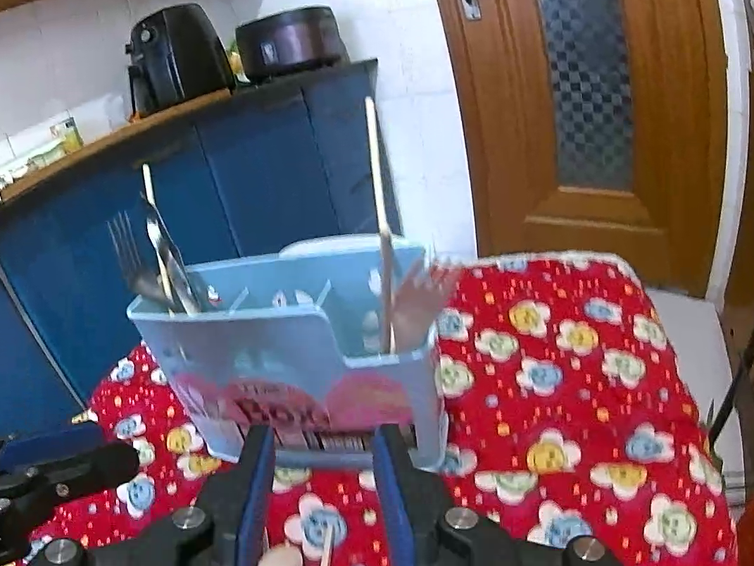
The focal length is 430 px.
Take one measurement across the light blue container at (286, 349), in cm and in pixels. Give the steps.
Physical span ≈ 14.7 cm
Edge pixels: (278, 256), (294, 466)
Apparent span = √((294 − 278)² + (466 − 256)²) = 211 px
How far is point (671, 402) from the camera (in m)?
0.245
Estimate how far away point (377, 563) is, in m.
0.225
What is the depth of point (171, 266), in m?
0.293
